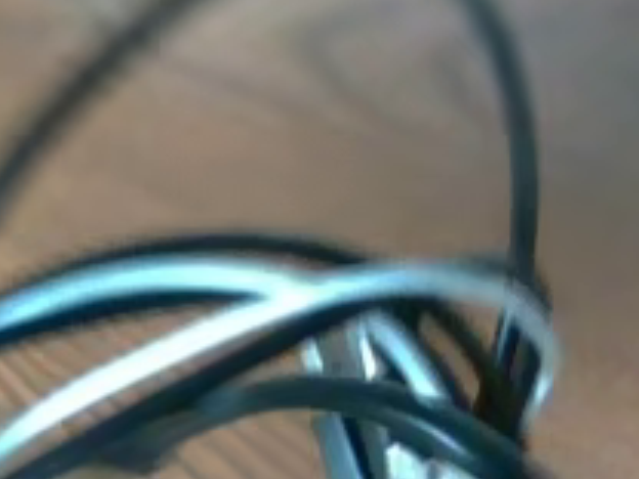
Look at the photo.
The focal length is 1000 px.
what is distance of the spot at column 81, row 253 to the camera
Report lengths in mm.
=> ~563 mm
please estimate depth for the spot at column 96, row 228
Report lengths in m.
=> ~0.564 m
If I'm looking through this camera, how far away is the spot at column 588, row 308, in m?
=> ~0.402 m
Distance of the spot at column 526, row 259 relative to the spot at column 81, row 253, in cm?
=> ~25.9 cm
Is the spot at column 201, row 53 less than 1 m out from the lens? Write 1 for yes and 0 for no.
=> 1
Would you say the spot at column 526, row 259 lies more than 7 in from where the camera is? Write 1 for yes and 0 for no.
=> 1
